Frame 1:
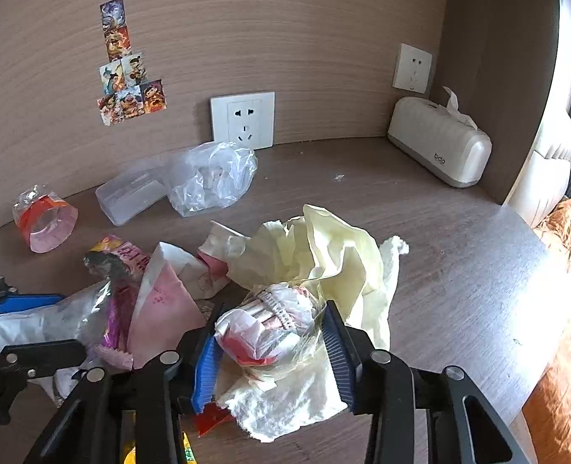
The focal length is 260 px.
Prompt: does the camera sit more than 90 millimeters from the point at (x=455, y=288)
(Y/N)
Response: Y.

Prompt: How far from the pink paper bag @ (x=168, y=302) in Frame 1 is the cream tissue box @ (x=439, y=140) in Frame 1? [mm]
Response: About 393 millimeters.

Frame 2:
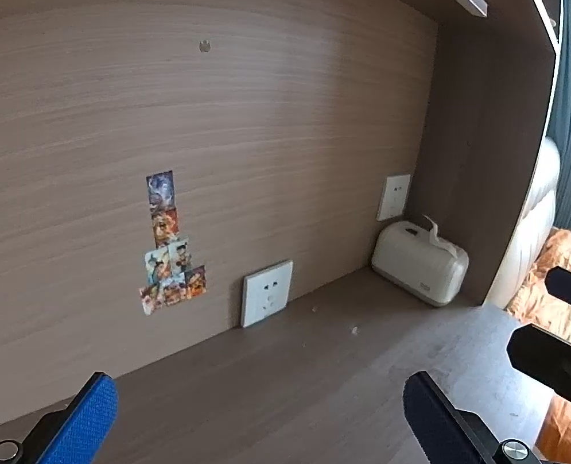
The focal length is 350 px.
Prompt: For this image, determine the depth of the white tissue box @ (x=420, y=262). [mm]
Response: About 593 millimeters.

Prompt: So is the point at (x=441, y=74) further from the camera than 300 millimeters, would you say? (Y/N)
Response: Y.

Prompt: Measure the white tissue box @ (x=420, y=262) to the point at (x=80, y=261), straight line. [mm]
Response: About 525 millimeters.

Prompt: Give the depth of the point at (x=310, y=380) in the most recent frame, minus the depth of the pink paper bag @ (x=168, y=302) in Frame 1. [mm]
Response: 298 millimeters.

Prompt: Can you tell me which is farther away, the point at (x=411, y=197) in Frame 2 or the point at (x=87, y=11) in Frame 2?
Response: The point at (x=411, y=197) in Frame 2.

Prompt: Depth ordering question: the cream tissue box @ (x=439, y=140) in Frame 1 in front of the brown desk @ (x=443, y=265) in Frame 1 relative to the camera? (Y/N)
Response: N.

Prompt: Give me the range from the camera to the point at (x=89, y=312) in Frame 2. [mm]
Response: About 323 millimeters.

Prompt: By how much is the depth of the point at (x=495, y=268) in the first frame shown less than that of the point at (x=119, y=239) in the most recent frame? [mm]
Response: 100 millimeters.

